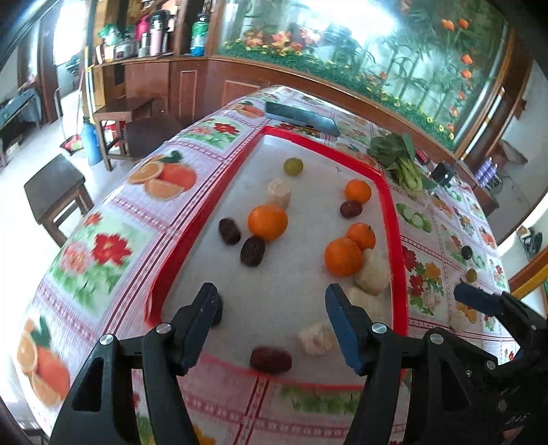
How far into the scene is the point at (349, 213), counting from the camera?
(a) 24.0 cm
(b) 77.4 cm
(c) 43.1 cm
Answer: (a) 24.0 cm
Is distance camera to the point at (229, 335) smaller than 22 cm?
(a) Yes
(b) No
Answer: (a) Yes
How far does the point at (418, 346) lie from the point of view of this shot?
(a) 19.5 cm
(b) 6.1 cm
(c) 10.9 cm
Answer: (b) 6.1 cm
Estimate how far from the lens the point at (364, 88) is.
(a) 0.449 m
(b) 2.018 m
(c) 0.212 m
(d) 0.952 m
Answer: (d) 0.952 m
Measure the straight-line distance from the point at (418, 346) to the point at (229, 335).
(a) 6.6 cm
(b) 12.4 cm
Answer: (b) 12.4 cm
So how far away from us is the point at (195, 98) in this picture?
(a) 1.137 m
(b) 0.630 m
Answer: (a) 1.137 m
